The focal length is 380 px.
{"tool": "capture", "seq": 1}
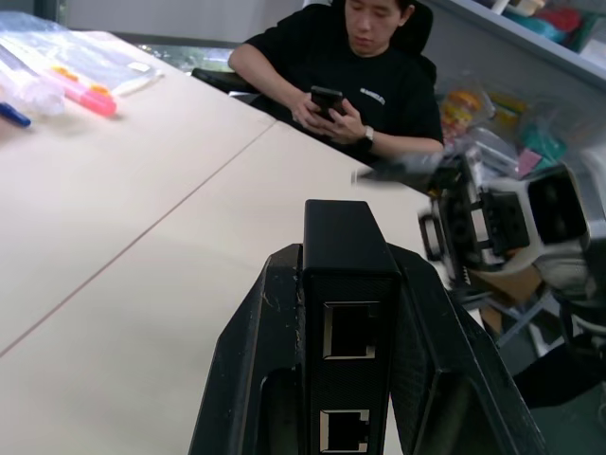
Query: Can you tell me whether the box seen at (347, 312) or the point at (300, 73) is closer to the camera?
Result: The box seen at (347, 312)
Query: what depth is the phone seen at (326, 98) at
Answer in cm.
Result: 83.6 centimeters
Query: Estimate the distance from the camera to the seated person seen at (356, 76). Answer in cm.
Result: 102.1 centimeters
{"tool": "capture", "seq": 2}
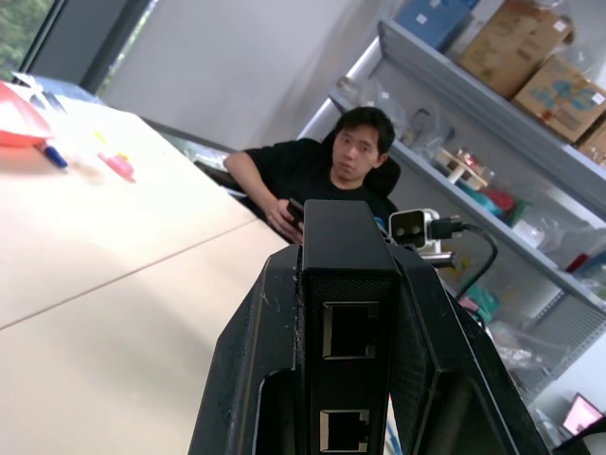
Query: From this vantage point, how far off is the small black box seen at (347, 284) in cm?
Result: 7.2 centimeters
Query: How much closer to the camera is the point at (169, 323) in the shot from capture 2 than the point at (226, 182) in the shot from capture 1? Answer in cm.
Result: 9.2 centimeters
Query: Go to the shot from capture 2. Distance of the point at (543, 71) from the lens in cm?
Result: 139.2 centimeters
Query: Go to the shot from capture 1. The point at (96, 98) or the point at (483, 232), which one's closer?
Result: The point at (483, 232)
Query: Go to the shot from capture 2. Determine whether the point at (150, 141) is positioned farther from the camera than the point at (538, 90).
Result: No
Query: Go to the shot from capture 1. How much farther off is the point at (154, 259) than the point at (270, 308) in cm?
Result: 24.6 centimeters
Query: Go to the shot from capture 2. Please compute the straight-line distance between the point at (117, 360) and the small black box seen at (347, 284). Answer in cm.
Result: 27.7 centimeters
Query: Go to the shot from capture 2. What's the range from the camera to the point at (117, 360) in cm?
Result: 28.6 centimeters
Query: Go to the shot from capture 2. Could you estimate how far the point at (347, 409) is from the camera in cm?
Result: 8.0 centimeters
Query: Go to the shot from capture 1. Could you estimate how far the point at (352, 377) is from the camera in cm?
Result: 7.7 centimeters
